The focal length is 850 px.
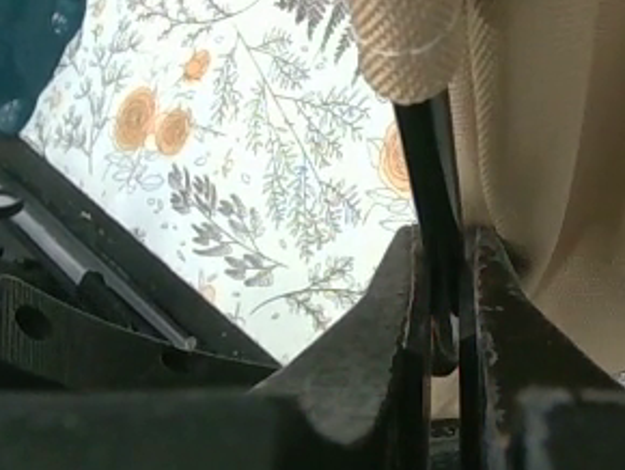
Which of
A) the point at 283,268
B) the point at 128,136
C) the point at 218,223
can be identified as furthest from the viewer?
the point at 128,136

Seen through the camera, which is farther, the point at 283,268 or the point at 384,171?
the point at 283,268

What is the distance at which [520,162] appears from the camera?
0.428ft

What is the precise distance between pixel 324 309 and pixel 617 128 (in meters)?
0.236

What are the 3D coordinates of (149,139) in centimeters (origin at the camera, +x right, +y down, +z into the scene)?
(-9.2, -5.6, 50.2)

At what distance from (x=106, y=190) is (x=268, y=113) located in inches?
5.27

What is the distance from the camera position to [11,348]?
0.167 meters

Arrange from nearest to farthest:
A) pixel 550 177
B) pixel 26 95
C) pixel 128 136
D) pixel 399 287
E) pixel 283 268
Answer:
pixel 399 287, pixel 550 177, pixel 283 268, pixel 128 136, pixel 26 95

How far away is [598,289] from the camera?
196 millimetres

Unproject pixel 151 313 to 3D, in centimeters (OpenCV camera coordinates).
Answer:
(-8.2, 4.0, 46.8)

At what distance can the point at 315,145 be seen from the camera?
0.407 meters

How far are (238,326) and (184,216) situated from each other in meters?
0.077

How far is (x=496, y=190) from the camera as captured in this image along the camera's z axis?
5.23 inches

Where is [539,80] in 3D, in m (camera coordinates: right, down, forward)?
(0.033, -0.022, 0.118)

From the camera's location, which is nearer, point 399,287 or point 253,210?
point 399,287

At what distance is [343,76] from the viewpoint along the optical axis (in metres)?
0.403

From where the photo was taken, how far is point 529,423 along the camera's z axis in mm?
34

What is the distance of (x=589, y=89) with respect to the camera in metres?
0.143

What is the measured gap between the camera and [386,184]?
0.370m

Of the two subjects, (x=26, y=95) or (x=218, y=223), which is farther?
(x=26, y=95)

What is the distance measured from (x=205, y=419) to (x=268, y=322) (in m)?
0.372

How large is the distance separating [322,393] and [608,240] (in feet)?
0.407

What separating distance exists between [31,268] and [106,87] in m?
0.117
